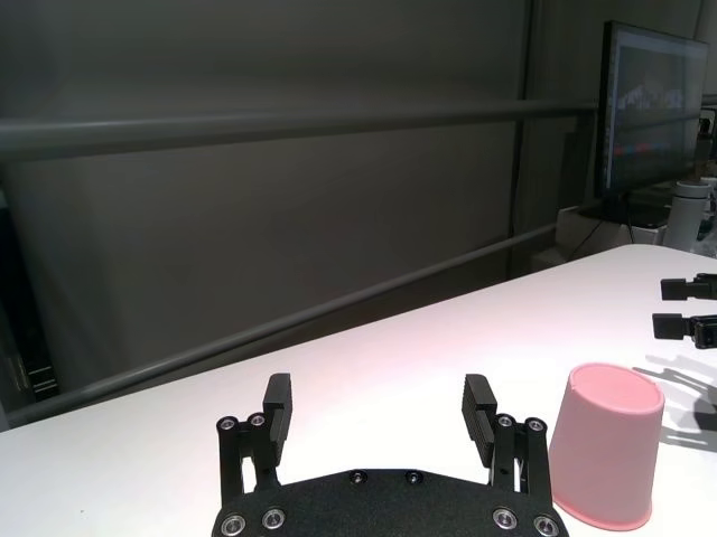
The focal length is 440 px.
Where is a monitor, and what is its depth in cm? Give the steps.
Pixel: (653, 69)
Edges: (645, 186), (656, 33)
Size in the image = √((656 - 645)² + (186 - 33)²) = 153 px
Actual size ≈ 35.8 cm
Distance = focal length · actual size / size in the image = 440 · 35.8 / 153 = 103.0 cm
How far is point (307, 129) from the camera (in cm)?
70.0
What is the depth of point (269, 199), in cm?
90.9
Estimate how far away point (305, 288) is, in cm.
103.2
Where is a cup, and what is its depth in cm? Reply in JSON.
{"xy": [606, 435], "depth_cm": 25.1}
